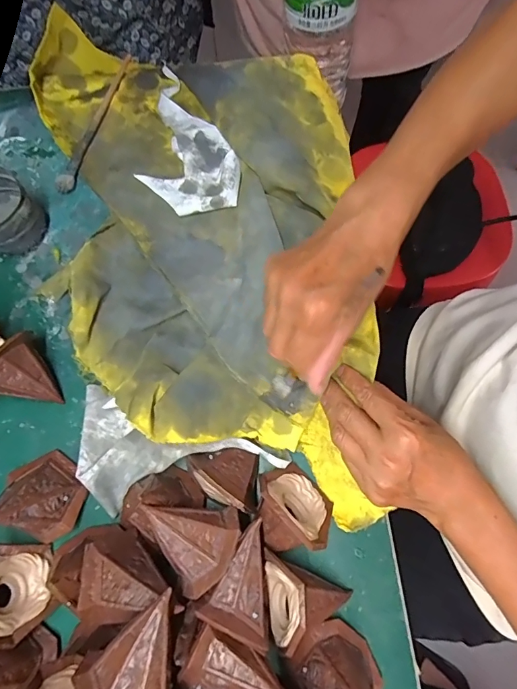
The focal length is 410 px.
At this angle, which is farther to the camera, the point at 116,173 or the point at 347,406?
the point at 116,173

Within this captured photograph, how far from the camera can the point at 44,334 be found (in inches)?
15.02

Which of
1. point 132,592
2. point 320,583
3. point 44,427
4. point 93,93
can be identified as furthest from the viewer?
point 93,93

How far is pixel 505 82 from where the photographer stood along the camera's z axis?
0.276 metres

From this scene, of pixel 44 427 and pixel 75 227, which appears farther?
pixel 75 227

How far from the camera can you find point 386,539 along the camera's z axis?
1.066 ft

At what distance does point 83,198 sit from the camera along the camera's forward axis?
0.418 metres

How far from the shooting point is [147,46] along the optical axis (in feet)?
2.062

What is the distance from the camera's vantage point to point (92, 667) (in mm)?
243

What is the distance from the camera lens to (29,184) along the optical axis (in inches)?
16.79

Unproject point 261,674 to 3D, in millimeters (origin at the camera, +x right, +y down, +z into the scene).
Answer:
(2, 209, 257)

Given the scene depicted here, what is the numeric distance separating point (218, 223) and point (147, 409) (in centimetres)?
19.3

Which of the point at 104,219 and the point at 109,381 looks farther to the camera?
the point at 104,219

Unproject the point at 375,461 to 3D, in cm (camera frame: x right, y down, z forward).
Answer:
(8.4, 8.4, 28.9)

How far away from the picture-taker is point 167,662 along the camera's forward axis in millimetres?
246

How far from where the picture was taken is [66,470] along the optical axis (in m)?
0.338

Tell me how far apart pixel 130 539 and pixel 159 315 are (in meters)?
0.186

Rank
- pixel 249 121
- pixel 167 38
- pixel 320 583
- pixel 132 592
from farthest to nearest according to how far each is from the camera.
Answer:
1. pixel 167 38
2. pixel 249 121
3. pixel 320 583
4. pixel 132 592

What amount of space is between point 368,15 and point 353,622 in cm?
73.9

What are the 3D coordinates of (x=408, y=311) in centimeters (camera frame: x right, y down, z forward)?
(20.3, -4.5, 55.0)

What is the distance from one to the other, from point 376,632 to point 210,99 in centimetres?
50.8

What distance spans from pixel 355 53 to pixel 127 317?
576 millimetres

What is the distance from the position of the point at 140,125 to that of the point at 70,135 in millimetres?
77
